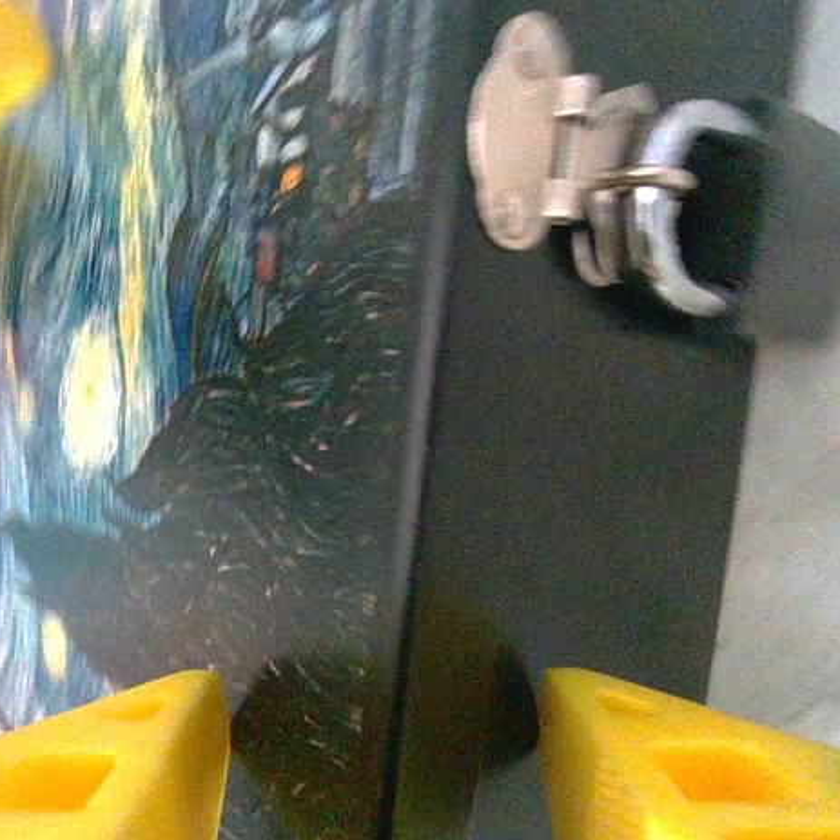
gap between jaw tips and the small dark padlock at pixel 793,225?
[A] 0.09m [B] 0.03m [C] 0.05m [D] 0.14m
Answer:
[A] 0.09m
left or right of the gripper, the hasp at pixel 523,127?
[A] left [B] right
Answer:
[B] right
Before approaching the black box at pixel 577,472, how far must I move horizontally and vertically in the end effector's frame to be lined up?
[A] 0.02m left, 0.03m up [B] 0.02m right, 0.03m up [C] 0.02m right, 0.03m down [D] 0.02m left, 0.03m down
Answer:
[B] 0.02m right, 0.03m up
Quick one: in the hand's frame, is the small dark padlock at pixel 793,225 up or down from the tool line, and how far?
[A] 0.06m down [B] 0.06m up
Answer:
[B] 0.06m up
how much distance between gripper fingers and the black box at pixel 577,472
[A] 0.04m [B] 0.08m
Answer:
[A] 0.04m
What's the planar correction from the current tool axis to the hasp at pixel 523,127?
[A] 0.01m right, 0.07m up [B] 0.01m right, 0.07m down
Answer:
[A] 0.01m right, 0.07m up
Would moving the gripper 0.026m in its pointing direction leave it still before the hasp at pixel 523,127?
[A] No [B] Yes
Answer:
[A] No
